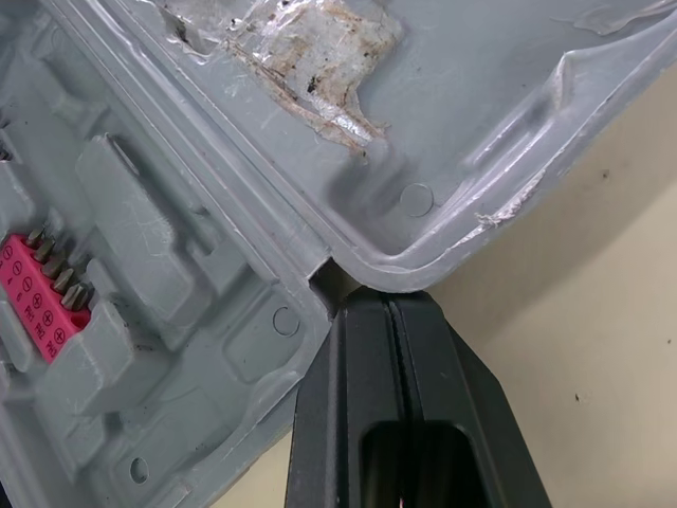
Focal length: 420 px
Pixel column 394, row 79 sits 0.104 metres from the camera.
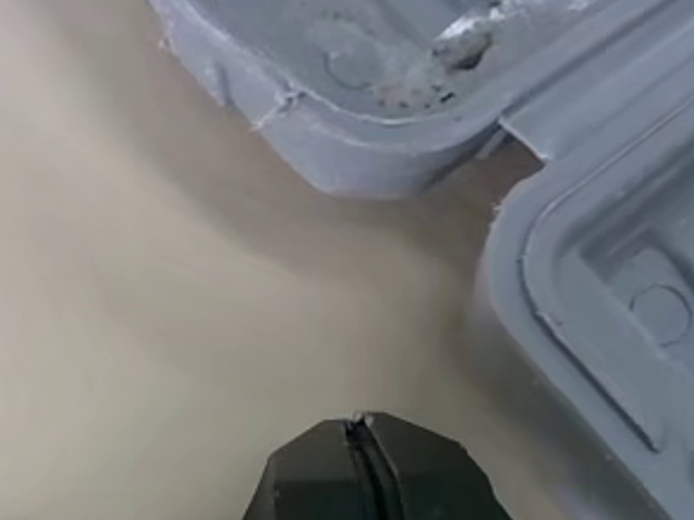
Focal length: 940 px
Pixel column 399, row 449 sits 0.084 metres from the camera.
